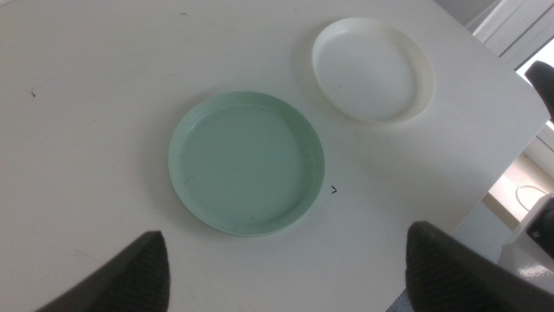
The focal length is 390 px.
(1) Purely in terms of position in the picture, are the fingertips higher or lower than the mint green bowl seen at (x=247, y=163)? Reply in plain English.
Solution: The fingertips are lower in the picture.
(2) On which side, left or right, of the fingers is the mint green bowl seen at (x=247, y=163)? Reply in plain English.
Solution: Looks like left.
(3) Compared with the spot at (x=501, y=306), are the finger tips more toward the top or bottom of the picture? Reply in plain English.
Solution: The finger tips are nearer the top of the picture than the spot at (x=501, y=306).
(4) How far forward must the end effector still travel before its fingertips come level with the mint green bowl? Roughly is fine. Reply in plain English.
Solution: About 36 centimetres.
